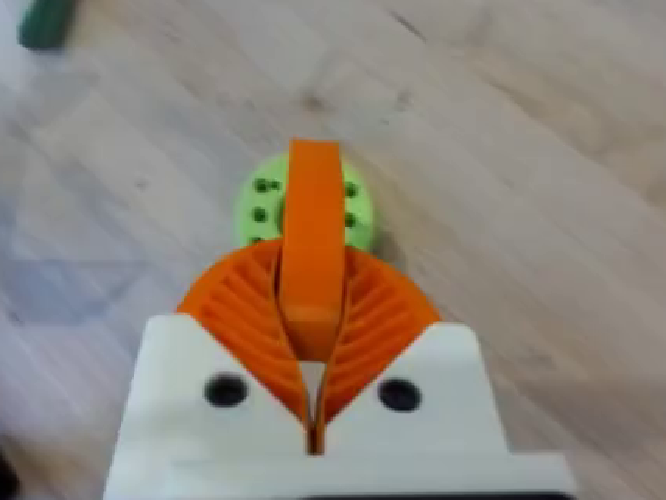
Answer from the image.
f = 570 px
<question>distance from camera to the spot at pixel (97, 460)?</question>
<answer>36.5 cm</answer>
<question>Estimate depth: the spot at pixel (663, 405).</question>
<answer>33.6 cm</answer>
<question>Tell me whether the spot at pixel (630, 393) is closer to the camera than the spot at pixel (33, 251). (yes/no)</question>
<answer>yes</answer>
<question>Which sits closer to the camera, the spot at pixel (584, 408) or the spot at pixel (13, 207), in this frame?</question>
<answer>the spot at pixel (584, 408)</answer>
<question>What's the distance from my viewpoint to the spot at pixel (649, 106)?</question>
<answer>37.9 cm</answer>
<question>need distance the spot at pixel (630, 393) to the spot at pixel (97, 460)</question>
<answer>33.1 cm</answer>
<question>Give the 3D distance separating the spot at pixel (33, 251) and the spot at pixel (584, 408).</question>
<answer>37.8 cm</answer>
